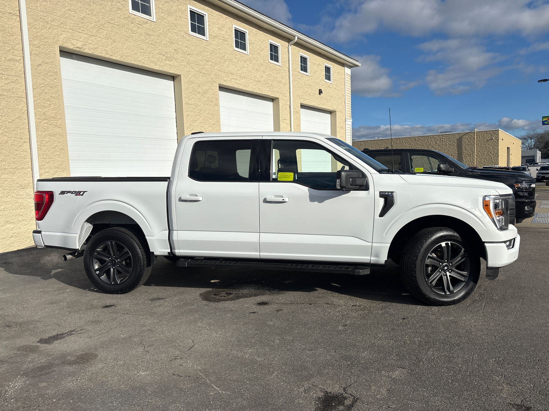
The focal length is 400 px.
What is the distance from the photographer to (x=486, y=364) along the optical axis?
3.21 m

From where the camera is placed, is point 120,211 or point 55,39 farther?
point 55,39

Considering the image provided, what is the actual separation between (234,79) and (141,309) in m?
10.3

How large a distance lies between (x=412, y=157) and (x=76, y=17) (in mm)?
8324

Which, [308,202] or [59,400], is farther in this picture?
[308,202]

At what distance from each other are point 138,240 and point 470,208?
400 cm

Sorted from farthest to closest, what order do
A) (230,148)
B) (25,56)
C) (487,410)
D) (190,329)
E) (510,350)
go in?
(25,56) → (230,148) → (190,329) → (510,350) → (487,410)

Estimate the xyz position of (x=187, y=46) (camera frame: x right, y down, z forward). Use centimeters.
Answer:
(-258, -472, 1198)

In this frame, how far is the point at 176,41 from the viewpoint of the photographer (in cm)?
1166

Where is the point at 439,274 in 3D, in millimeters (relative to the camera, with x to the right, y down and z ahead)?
(1838, 767, 4508)

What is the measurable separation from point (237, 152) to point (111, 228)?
1.97 metres

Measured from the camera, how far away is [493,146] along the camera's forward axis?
40031 millimetres

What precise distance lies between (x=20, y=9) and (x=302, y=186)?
7603mm

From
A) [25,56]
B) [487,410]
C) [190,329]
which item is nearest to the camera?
[487,410]

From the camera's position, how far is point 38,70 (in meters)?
8.61

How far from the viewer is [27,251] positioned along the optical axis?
8422mm

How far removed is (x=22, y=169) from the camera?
8484 millimetres

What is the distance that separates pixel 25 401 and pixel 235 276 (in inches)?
136

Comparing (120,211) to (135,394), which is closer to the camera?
(135,394)

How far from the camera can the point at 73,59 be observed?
372 inches

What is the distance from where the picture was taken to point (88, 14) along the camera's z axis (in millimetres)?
9492

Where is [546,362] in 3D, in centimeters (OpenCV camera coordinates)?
(216, 125, 320)

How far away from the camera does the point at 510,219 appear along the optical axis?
4.68 m
